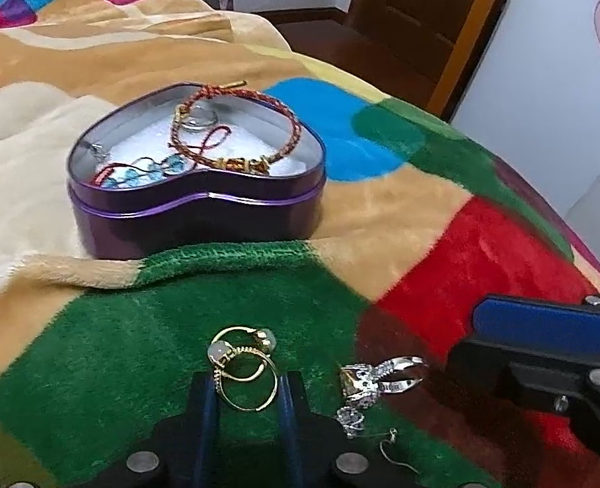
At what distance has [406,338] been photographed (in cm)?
14.3

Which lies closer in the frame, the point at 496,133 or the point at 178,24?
the point at 178,24

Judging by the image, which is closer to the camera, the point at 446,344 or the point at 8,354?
the point at 8,354

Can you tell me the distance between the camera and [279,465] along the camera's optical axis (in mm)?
106

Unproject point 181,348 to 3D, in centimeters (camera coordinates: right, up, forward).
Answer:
(-3.8, -3.4, 12.5)

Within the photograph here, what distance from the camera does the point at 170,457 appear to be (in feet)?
0.250

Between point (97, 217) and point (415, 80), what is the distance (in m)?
1.846

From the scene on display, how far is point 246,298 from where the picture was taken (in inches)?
5.59

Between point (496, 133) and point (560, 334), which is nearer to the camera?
point (560, 334)

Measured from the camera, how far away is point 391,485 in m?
0.068

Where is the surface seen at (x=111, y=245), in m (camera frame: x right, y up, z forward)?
(-0.067, 0.000, 0.135)

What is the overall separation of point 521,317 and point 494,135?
1126 mm

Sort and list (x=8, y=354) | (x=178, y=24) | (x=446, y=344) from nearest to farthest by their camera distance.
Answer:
1. (x=8, y=354)
2. (x=446, y=344)
3. (x=178, y=24)

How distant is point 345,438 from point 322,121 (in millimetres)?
189

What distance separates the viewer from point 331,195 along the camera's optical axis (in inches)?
7.49

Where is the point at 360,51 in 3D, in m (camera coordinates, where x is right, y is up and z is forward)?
(0.309, 0.923, 1.786)

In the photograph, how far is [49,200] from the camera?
0.525 ft

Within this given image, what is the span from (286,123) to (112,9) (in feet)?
1.665

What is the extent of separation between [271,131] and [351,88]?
0.139 meters

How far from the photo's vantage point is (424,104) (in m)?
1.565

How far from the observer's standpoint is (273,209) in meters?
0.145

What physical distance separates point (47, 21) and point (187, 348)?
605 mm

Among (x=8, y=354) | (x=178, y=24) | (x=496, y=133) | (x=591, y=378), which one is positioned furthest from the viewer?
(x=496, y=133)
